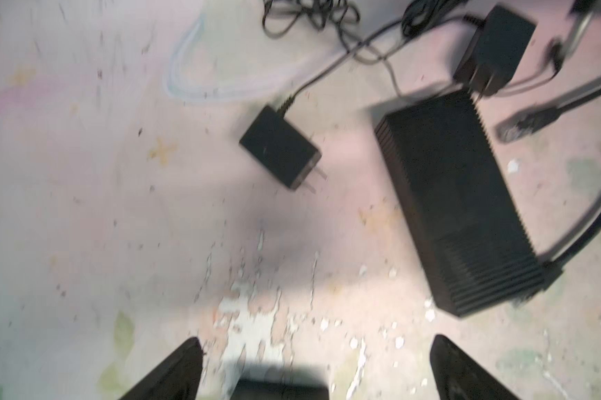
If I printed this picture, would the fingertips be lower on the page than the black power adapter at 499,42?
Yes
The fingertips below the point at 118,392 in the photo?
No
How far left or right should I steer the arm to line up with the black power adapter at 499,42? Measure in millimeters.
Right by 141 mm
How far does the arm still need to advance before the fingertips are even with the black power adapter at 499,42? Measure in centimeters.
Approximately 14.5 cm
